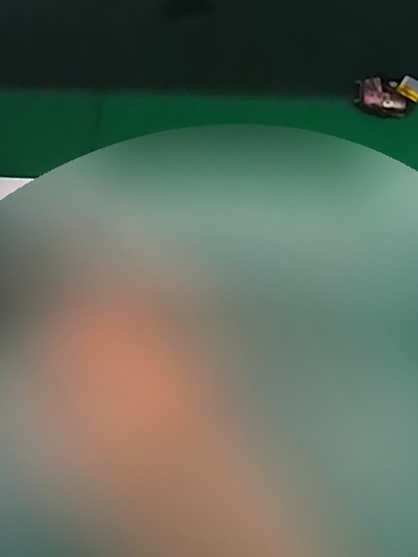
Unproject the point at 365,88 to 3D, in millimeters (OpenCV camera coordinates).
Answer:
(135, -166, 442)

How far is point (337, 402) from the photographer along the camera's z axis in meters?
0.454

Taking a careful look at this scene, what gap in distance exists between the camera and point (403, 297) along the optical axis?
43.2cm

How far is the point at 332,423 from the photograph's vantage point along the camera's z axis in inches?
17.93

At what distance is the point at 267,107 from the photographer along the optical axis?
0.459 meters

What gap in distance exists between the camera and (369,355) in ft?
1.455

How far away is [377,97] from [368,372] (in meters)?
0.231

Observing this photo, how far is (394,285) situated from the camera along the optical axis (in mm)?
433

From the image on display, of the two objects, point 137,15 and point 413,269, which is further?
point 137,15

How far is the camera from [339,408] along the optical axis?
0.453 meters

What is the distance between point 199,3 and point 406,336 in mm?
858

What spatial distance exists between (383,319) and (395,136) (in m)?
0.170

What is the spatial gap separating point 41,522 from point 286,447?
0.700ft

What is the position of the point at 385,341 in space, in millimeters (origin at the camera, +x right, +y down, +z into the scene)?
(144, 49, 439)

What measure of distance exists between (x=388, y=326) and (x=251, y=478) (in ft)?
0.569

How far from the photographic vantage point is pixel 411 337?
0.431 metres

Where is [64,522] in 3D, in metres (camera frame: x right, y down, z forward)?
(-0.121, 0.200, 0.442)

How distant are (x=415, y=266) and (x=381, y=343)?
0.069 meters

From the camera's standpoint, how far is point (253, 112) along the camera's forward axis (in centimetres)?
45.9
